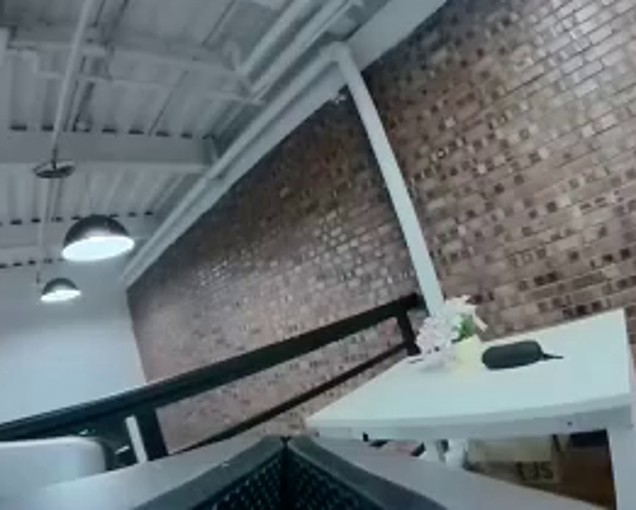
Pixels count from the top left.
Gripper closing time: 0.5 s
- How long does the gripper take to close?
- The gripper takes 0.5 s to close.
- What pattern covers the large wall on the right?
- Brickwork with scattered darker bricks
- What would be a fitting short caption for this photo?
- White table beside a brick wall
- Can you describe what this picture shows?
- A tilted indoor view shows a white table with flowers and a dark object on it, a black railing, a brick wall and lamps hanging from a white ceiling.
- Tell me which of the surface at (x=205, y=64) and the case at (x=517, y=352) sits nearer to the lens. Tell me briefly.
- the case at (x=517, y=352)
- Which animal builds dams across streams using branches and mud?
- The beaver builds dams from branches and mud.
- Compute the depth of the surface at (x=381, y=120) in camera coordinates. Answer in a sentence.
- It's about 2.14 m away.
